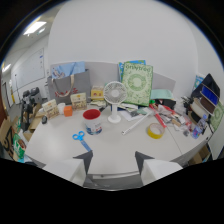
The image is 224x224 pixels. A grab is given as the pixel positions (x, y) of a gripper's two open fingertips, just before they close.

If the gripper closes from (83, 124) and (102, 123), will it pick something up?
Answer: Yes

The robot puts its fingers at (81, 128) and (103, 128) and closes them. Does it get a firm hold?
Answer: No

